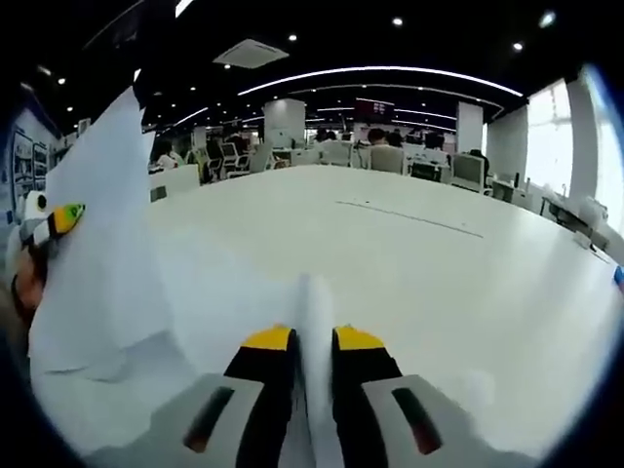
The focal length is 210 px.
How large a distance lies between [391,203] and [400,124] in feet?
19.573

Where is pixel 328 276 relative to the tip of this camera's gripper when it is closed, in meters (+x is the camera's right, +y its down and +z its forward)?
(0.003, -0.019, 0.060)

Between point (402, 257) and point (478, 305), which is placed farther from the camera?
point (402, 257)

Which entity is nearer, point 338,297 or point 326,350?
point 326,350

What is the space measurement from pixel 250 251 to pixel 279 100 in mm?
5971

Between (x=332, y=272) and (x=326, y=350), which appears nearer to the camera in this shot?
(x=326, y=350)

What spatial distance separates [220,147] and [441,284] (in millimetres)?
4682

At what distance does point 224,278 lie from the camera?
0.596 feet

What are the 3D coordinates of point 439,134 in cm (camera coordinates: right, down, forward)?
(357.3, -289.1, 444.8)

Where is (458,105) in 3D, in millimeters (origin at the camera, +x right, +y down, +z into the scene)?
(3636, -3252, 3328)

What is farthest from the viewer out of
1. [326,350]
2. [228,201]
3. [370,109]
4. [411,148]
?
[411,148]

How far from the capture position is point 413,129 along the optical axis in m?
4.768

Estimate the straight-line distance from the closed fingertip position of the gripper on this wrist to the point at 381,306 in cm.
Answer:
5.0

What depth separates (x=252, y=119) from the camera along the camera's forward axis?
4.837 m

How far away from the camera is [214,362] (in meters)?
0.101

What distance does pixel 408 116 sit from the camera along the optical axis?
4.694 metres

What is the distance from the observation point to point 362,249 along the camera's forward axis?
0.235 m

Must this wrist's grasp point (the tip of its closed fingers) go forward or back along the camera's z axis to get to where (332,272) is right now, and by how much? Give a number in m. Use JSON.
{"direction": "forward", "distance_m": 0.066}

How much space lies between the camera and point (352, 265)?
0.673ft

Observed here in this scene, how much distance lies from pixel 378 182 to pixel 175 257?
0.593 metres

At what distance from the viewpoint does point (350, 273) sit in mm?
192

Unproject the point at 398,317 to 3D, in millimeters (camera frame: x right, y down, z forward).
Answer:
(66, 62, 139)

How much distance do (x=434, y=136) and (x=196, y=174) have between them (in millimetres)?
5613

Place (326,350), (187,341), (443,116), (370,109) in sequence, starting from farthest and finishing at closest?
(443,116) > (370,109) > (187,341) > (326,350)

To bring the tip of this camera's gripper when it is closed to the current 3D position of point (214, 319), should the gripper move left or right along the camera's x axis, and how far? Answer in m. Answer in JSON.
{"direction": "left", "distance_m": 0.086}

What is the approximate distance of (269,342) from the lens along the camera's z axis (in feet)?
0.286

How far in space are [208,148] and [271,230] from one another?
4667 millimetres
